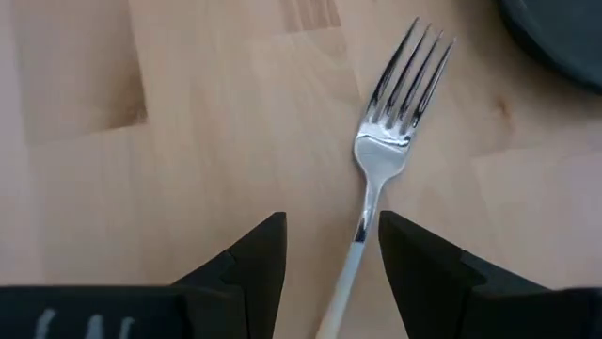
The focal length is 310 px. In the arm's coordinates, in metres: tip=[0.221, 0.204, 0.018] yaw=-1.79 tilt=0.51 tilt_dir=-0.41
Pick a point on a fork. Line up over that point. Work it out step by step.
Fork: pixel (403, 76)
Going straight down, the gripper lands at: (318, 220)
Offset right in the picture ≈ 0.044 m
Offset up in the picture ≈ 0.072 m
Picture right, in the arm's axes = (cos(yaw), sin(yaw)) = (cos(-1.79), sin(-1.79)) = (-0.217, -0.976)
Picture up, in the arm's axes = (-sin(yaw), cos(yaw)) = (0.976, -0.217)
Move = offset right × picture right + offset up × picture up = 0.044 × (-0.217, -0.976) + 0.072 × (0.976, -0.217) = (0.061, -0.059) m
Goal = tip + move = (0.221, 0.204) + (0.061, -0.059) = (0.282, 0.145) m
Distance to move = √(0.061² + (-0.059)²) = 0.085 m
Already lined up (within 0.02 m)? 0.085 ≥ 0.02, so no
